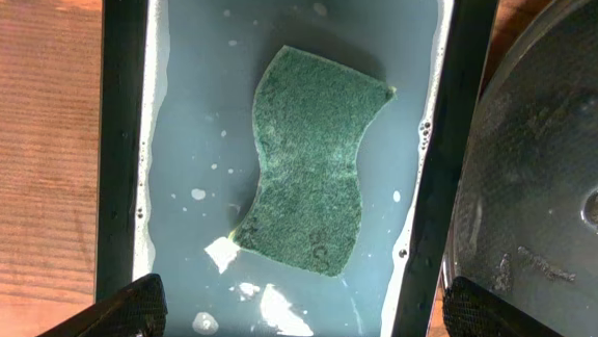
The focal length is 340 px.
Query: What's the distance to the green sponge at (314, 174) from the camera position? No need to be exact. Tell me briefly.
Result: It's roughly 19 cm from the lens.
Query: What distance is there between the green sponge at (314, 174) and the spot at pixel (496, 131)? No need to be exact. Tell me briefly.
Result: I get 13 cm.
Query: What's the distance between the spot at pixel (485, 163) and the spot at pixel (109, 153)? No need to be exact. Tell me briefly.
Result: Close to 22 cm.
Query: Is the spot at pixel (485, 163) out past 40 cm from the camera?
Result: no
